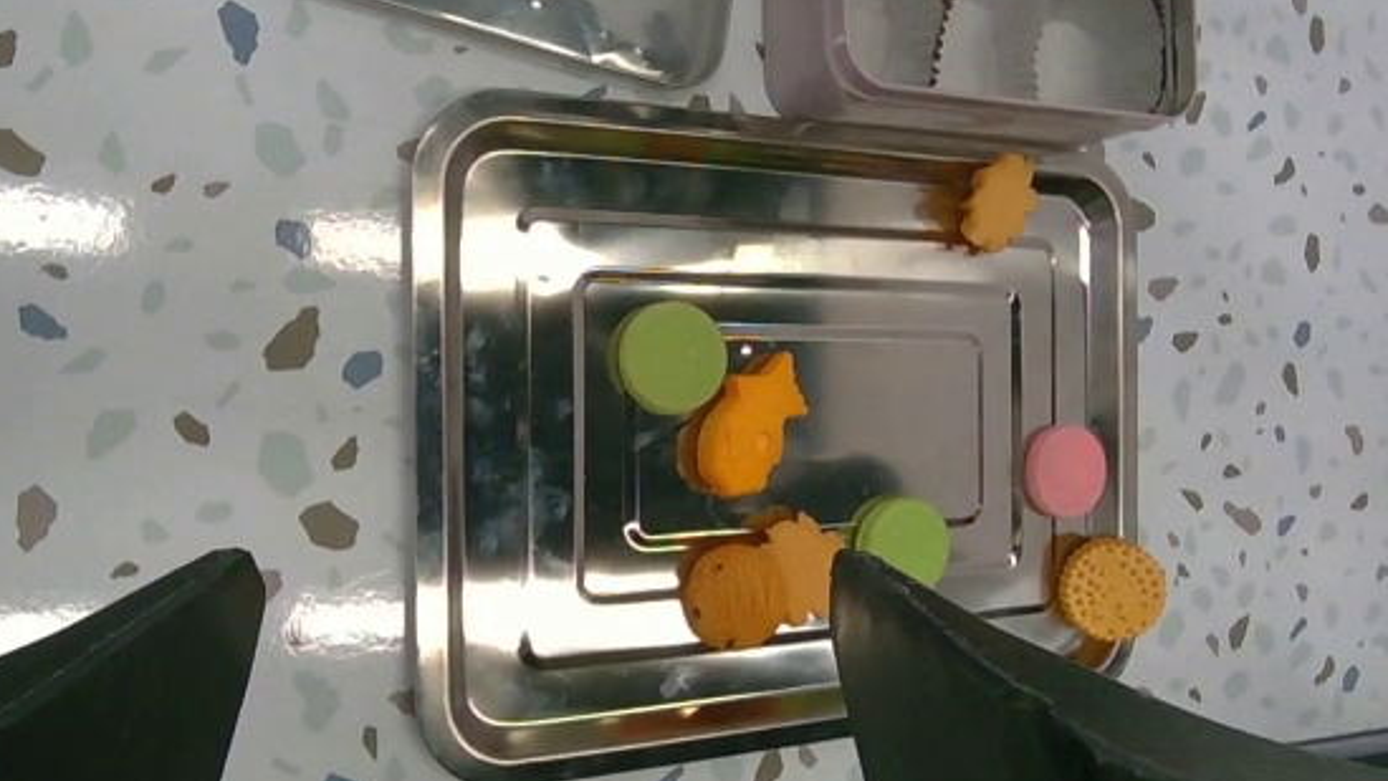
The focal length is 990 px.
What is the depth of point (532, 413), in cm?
37.5
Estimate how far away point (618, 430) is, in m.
0.388
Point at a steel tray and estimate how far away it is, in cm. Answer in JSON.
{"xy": [565, 216], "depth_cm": 38.0}
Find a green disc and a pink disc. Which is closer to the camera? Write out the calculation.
Green disc: at (666, 345), depth ≈ 38.7 cm
Pink disc: at (1065, 468), depth ≈ 46.0 cm
Compare the depths: 38.7 < 46.0
Answer: green disc
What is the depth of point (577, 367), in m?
0.382
